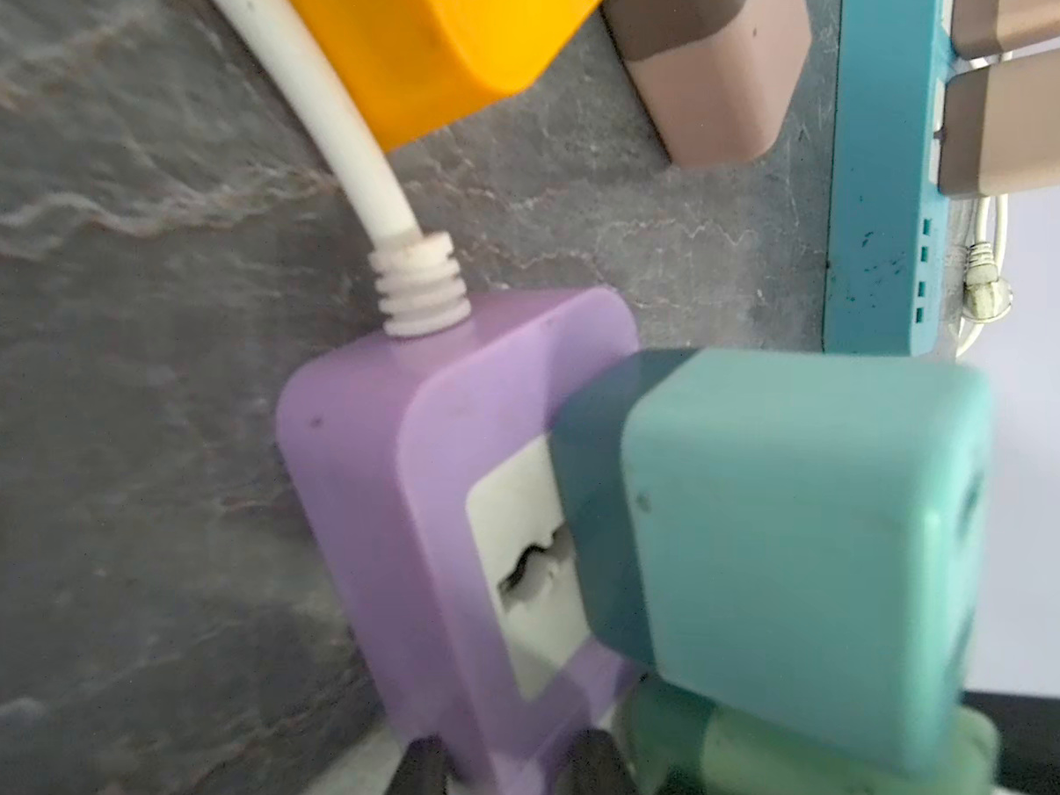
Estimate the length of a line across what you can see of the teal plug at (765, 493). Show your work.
True size: about 4.3 cm
Opposite edges: (748, 714), (776, 352)
Size in pixels = sqrt((776 - 748)^2 + (714 - 352)^2) = 363 px
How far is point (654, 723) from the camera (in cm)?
9.5
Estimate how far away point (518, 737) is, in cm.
8.3
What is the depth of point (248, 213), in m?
0.08
